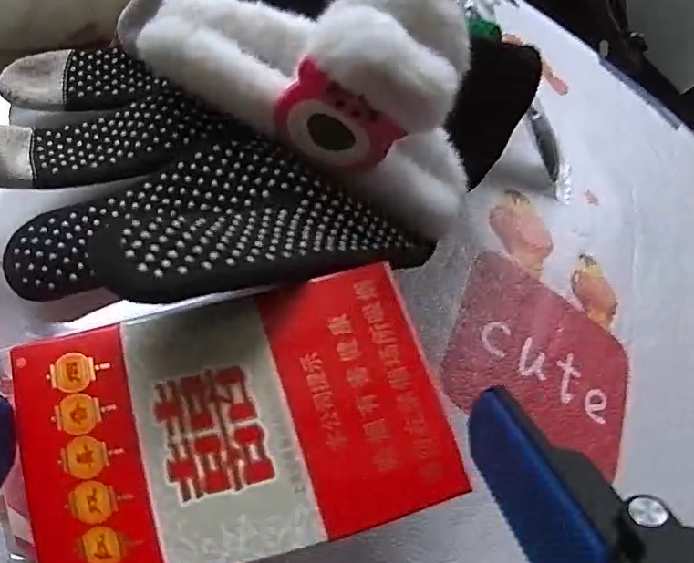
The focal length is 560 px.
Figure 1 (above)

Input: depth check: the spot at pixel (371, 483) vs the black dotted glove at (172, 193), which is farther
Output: The black dotted glove at (172, 193)
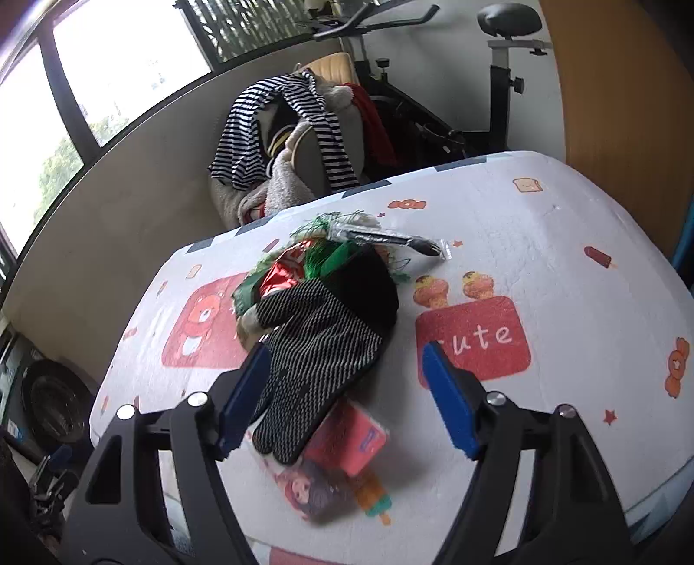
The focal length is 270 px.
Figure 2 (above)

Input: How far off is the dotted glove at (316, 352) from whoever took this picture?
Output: 19.8cm
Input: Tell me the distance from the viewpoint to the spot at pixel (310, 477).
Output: 15.3cm
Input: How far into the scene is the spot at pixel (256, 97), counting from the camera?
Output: 66.3cm
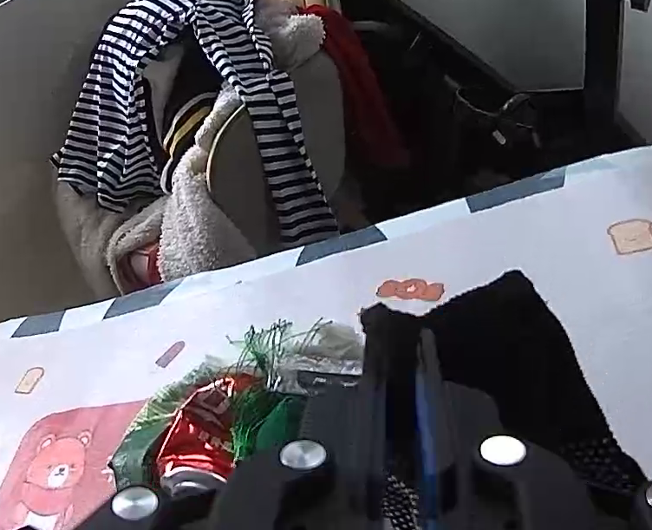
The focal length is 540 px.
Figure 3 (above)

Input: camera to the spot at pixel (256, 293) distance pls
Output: 52.9cm
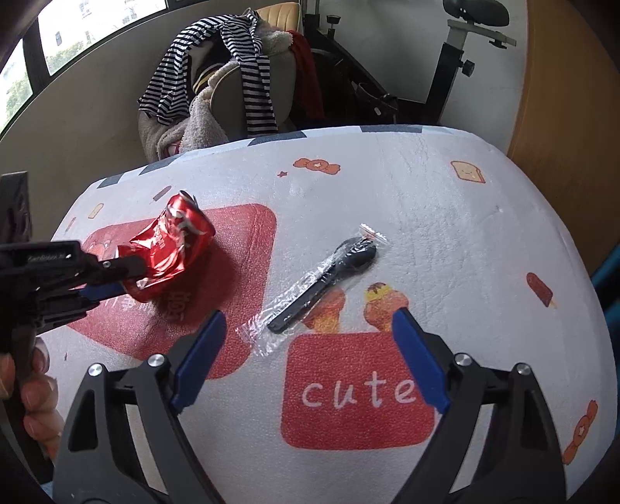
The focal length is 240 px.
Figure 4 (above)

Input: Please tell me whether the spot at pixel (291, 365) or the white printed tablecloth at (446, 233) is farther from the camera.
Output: The white printed tablecloth at (446, 233)
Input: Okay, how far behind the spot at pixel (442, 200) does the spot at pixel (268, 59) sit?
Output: 25.4cm
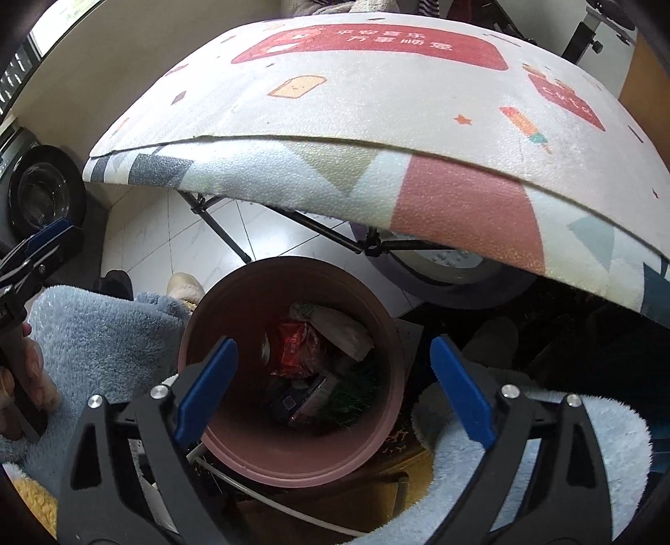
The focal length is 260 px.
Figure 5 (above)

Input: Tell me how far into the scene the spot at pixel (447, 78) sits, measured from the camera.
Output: 16.0cm
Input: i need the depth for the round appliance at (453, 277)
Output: 40.0cm
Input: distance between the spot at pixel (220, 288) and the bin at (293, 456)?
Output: 22.8cm
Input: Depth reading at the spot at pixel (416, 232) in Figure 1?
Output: 17.1cm
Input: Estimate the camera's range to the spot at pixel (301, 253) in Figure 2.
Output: 29.3cm
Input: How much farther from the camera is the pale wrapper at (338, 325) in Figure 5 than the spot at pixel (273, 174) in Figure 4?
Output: 6.7cm
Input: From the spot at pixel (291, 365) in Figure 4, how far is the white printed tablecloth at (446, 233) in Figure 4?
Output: 16.5cm
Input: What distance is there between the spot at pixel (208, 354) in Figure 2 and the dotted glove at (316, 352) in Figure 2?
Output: 20.4cm
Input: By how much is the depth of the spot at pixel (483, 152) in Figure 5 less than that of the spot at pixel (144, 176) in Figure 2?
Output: 68.8cm
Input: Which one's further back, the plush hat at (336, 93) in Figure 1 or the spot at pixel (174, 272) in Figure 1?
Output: The plush hat at (336, 93) in Figure 1
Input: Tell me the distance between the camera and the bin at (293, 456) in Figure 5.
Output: 25.4cm
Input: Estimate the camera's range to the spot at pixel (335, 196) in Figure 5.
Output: 13.2cm
